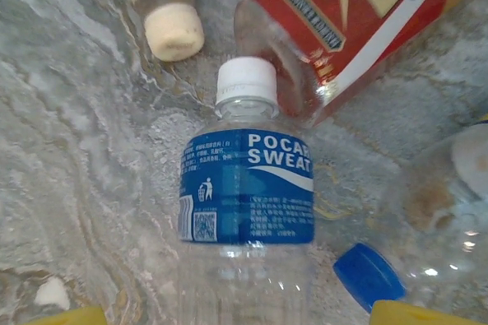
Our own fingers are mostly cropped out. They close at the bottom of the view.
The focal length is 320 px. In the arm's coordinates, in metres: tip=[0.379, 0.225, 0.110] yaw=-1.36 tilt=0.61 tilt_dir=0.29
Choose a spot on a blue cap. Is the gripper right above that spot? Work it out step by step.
Blue cap: pixel (368, 274)
Spot straight below the gripper: (246, 285)
Error right in the image ≈ 0.055 m
Error up in the image ≈ 0.009 m
Image right, in the arm's axes = (cos(yaw), sin(yaw)) = (cos(-1.36), sin(-1.36)) = (0.209, -0.978)
Image up, in the arm's axes = (-sin(yaw), cos(yaw)) = (0.978, 0.209)
Move = error right · image right + error up · image up = 0.055 · (0.209, -0.978) + 0.009 · (0.978, 0.209) = (0.020, -0.052) m
Goal = tip + move = (0.379, 0.225) + (0.020, -0.052) = (0.399, 0.173) m
Distance to move = √(0.020² + (-0.052)²) = 0.056 m
Lined up (within 0.02 m)? 0.056 ≥ 0.02, so no
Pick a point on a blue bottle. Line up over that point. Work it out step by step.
Blue bottle: pixel (246, 247)
Spot straight below the gripper: (246, 285)
Error right in the image ≈ 0.001 m
Error up in the image ≈ 0.021 m
Image right, in the arm's axes = (cos(yaw), sin(yaw)) = (cos(-1.36), sin(-1.36)) = (0.209, -0.978)
Image up, in the arm's axes = (-sin(yaw), cos(yaw)) = (0.978, 0.209)
Move = error right · image right + error up · image up = 0.001 · (0.209, -0.978) + 0.021 · (0.978, 0.209) = (0.021, 0.003) m
Goal = tip + move = (0.379, 0.225) + (0.021, 0.003) = (0.400, 0.228) m
Distance to move = √(0.021² + 0.003²) = 0.021 m
Already lined up (within 0.02 m)? 0.021 ≥ 0.02, so no
